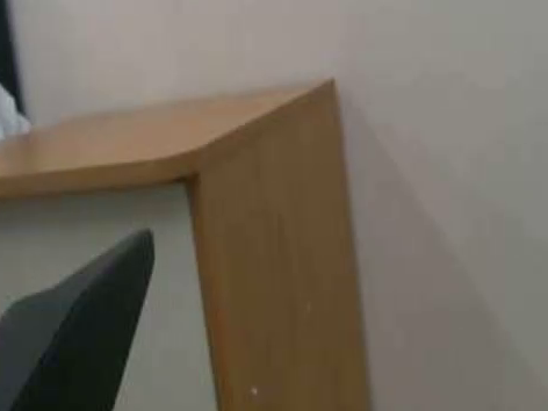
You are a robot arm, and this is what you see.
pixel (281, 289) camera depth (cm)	51
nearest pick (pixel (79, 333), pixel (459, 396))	pixel (79, 333)
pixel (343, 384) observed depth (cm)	65
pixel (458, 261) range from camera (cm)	67
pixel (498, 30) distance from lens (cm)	60
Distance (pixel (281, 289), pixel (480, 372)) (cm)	32
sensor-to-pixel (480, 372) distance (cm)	68
